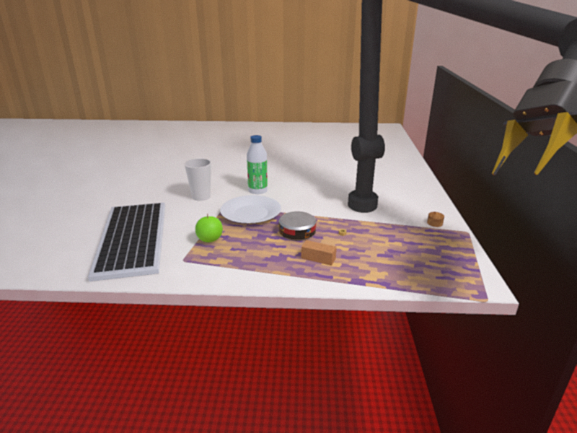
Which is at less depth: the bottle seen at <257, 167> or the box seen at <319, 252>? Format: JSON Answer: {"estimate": "box"}
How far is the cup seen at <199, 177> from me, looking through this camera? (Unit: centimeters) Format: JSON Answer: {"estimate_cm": 110.5}
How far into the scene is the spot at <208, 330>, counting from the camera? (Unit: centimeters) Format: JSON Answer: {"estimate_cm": 202.4}
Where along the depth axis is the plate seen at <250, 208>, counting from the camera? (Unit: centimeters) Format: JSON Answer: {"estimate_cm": 109.2}
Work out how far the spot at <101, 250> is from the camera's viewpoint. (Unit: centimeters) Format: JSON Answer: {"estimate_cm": 89.8}
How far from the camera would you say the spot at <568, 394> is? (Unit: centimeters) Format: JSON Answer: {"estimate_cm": 170.7}
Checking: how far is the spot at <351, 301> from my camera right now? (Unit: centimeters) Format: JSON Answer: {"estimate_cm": 79.1}
